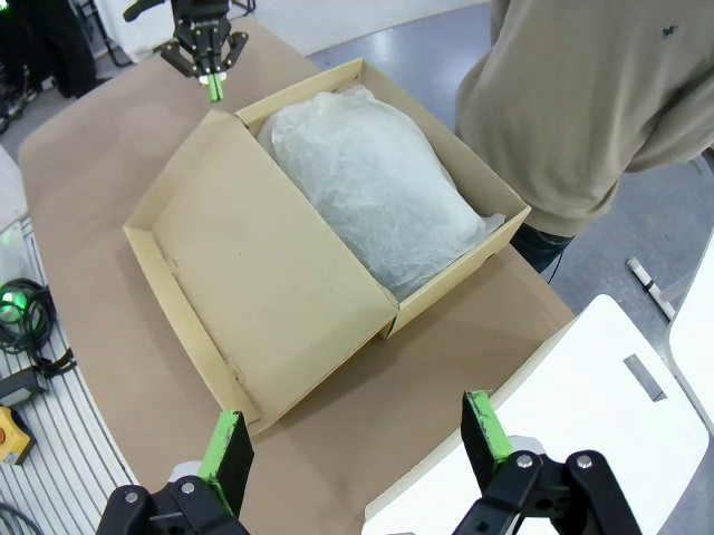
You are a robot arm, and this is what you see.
Input: Estimate how far from the lens pixel (64, 318) is.
1. 74.3 cm
2. 47.5 cm
3. 30.4 cm
4. 116.2 cm
Output: 2
Input: Tell me how far into the scene pixel (635, 69) sits, measured from the camera.
1. 24.3 cm
2. 34.9 cm
Output: 2
Input: Which of the two, pixel (623, 472) or pixel (134, 188), is further from the camera?
1. pixel (623, 472)
2. pixel (134, 188)
Output: 2
Input: how far between pixel (635, 69) and pixel (134, 188)
1. 34.3 cm
2. 72.5 cm
Output: 2
Input: Please report the distance between the lens and pixel (348, 91).
1. 19.7 cm
2. 39.4 cm
3. 55.7 cm
4. 27.8 cm
Output: 3
Input: Please give distance of pixel (581, 476) from pixel (348, 91).
1. 91.9 cm
2. 58.0 cm
Output: 2
Input: How distant is pixel (623, 472) from pixel (64, 318)?
1. 75.6 cm
2. 106.9 cm
3. 37.8 cm
4. 53.5 cm
Output: 1
